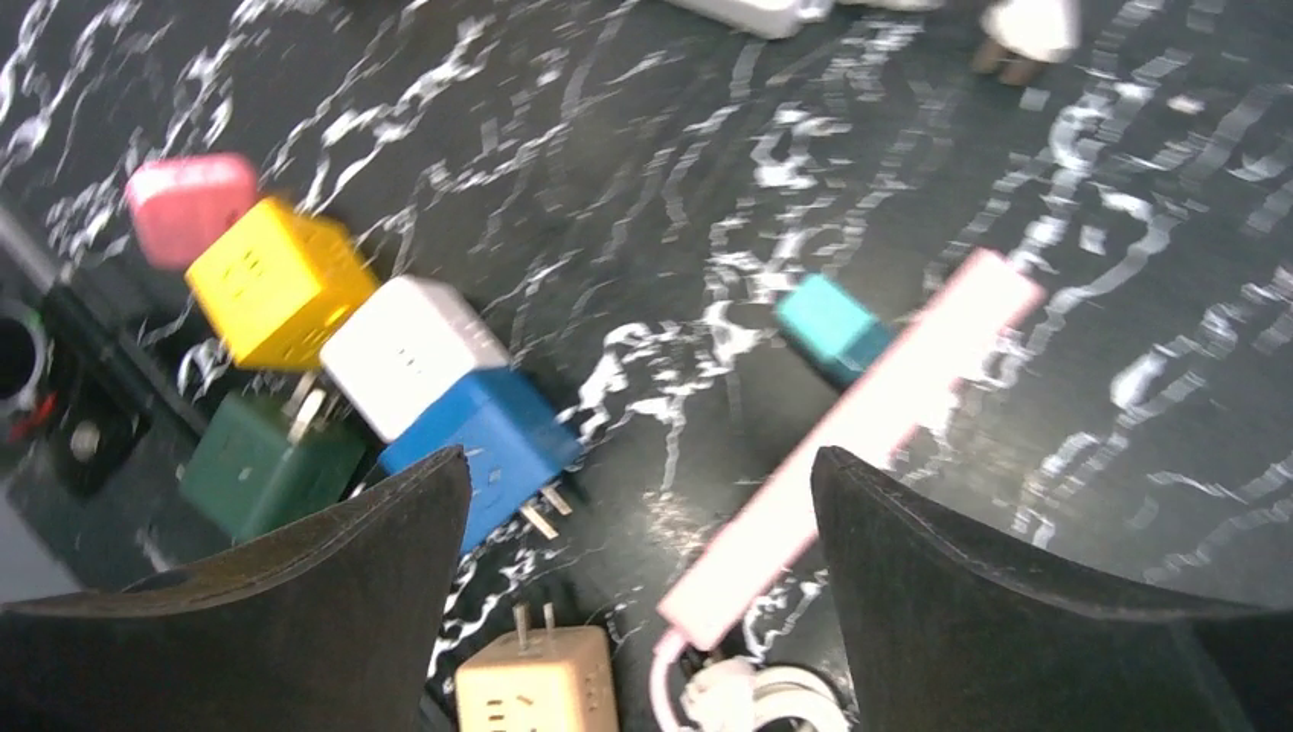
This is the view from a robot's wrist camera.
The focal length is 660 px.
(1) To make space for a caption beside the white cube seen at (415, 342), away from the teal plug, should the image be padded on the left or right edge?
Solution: Left
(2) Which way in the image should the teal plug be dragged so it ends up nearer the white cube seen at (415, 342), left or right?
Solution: Left
